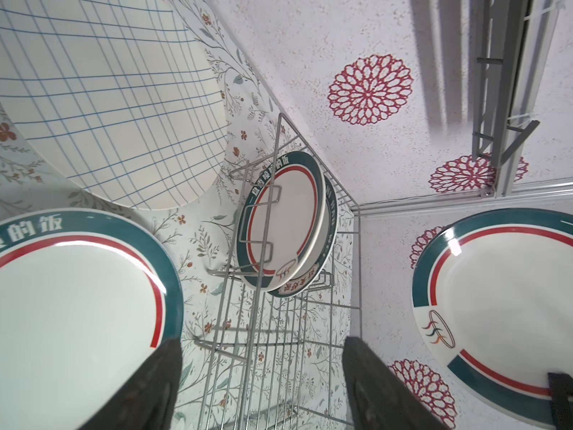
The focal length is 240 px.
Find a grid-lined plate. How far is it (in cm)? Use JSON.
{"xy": [102, 76], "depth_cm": 25.0}
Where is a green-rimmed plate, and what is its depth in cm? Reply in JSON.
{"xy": [520, 282], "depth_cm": 25.8}
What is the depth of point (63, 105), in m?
0.22
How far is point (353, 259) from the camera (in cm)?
88.9
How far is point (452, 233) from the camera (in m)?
0.29
